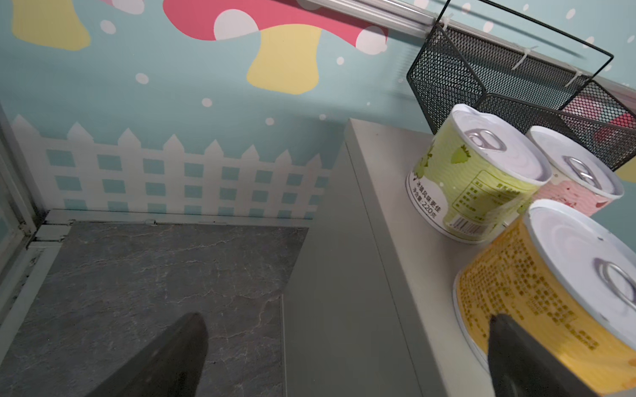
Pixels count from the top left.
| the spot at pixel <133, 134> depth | 45.7 cm |
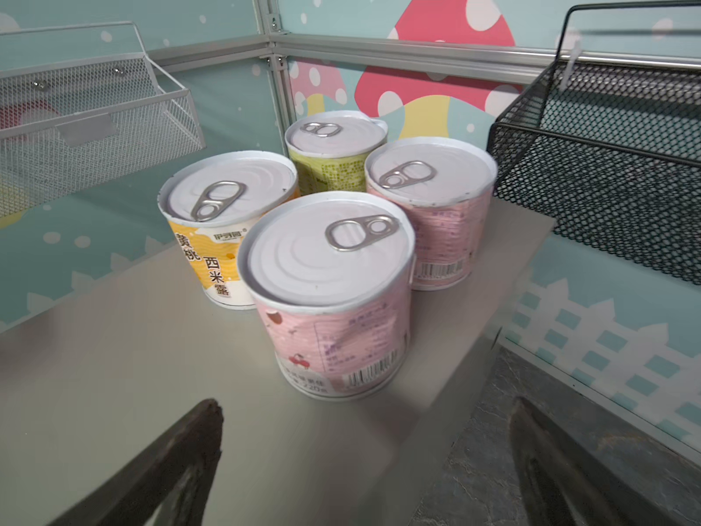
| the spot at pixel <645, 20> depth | 26.0 cm |
